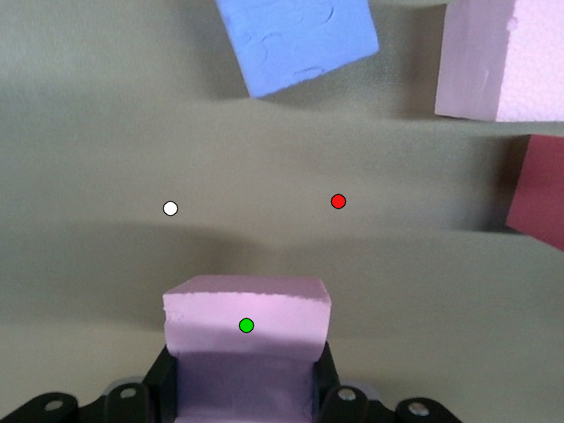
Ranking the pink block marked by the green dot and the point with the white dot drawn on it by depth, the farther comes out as the point with the white dot drawn on it.
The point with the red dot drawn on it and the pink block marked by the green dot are five inches apart.
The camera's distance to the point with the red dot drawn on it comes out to ten inches.
